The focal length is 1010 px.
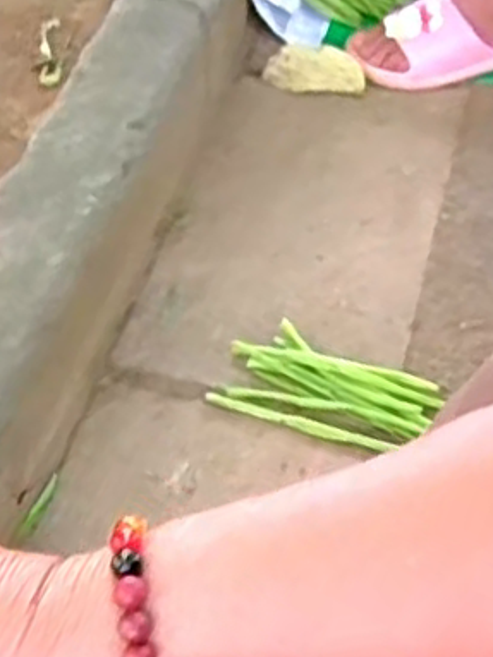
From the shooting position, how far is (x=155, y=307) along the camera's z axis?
901 millimetres

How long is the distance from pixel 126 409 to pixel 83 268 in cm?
13.0

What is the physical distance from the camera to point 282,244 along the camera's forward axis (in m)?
0.963

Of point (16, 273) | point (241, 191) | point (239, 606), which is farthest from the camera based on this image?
point (241, 191)

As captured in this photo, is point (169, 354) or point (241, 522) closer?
point (241, 522)

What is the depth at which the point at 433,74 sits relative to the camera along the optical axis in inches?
42.53

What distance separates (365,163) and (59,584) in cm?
83.4

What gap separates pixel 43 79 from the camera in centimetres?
104.7

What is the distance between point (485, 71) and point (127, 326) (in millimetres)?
483

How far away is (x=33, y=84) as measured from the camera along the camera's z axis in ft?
3.420

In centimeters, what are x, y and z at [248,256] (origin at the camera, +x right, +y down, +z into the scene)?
(0.2, -6.6, 94.3)

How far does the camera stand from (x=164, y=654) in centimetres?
24.7

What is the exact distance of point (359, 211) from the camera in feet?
3.295

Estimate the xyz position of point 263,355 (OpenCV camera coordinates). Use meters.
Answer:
(0.015, 0.024, 0.866)

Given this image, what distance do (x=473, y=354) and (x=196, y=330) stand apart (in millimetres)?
246

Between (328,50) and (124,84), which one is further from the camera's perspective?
(328,50)

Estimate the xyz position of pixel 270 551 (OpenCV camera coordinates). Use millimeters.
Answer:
(6, 55, 246)

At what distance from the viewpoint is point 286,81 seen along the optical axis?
3.544ft

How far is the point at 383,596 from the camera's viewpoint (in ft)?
0.785

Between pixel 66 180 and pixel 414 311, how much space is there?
32.7cm

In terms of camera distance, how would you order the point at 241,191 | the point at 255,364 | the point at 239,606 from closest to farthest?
1. the point at 239,606
2. the point at 255,364
3. the point at 241,191

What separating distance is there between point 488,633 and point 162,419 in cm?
62.9
